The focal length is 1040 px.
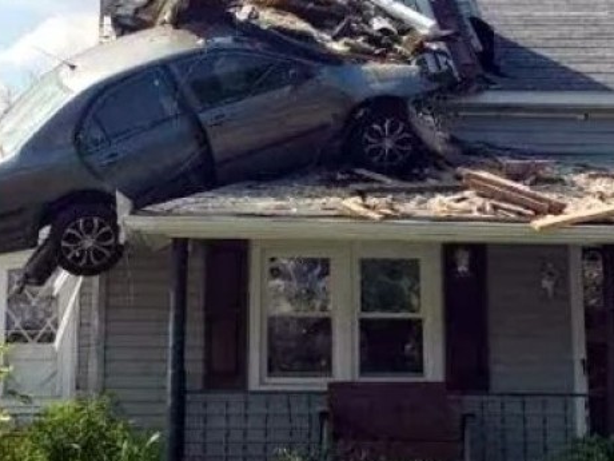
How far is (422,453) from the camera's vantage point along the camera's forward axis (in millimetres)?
8844

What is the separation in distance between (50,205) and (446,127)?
4.13 meters

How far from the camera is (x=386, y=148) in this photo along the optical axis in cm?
952

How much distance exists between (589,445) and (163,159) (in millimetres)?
4310

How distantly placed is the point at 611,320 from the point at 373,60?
331 centimetres

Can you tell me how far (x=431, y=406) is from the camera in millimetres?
9112

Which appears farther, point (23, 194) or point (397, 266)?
point (397, 266)

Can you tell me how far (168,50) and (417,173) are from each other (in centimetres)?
252

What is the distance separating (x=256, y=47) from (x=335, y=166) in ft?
4.33

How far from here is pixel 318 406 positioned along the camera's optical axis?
9.80 m

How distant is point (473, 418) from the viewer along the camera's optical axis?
9433 millimetres

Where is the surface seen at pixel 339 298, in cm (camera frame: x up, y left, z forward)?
(-66, -32, 1010)

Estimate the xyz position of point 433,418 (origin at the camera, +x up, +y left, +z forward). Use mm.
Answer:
(-1635, -1096, 9065)

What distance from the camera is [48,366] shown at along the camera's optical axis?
543 inches

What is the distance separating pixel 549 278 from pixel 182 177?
12.4 feet

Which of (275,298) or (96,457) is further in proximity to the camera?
(275,298)

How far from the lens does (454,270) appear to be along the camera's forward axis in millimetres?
10206

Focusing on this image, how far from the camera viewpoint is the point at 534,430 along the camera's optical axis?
9972 mm

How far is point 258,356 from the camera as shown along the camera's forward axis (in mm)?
9945

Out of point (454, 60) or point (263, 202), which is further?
point (454, 60)

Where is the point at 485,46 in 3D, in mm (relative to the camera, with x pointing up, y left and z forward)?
(1994, -1928, 11303)
